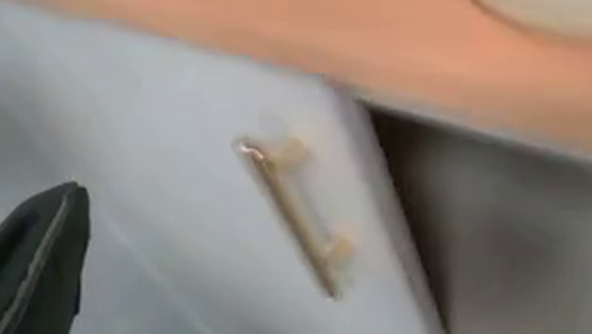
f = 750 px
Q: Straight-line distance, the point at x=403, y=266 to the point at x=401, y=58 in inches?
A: Around 8.1 inches.
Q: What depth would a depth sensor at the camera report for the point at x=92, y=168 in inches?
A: Around 26.7 inches.
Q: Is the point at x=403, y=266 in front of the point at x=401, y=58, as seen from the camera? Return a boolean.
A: False
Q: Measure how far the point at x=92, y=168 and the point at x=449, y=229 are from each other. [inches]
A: Around 12.7 inches.
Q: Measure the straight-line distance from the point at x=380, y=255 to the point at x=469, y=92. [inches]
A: Around 8.1 inches.
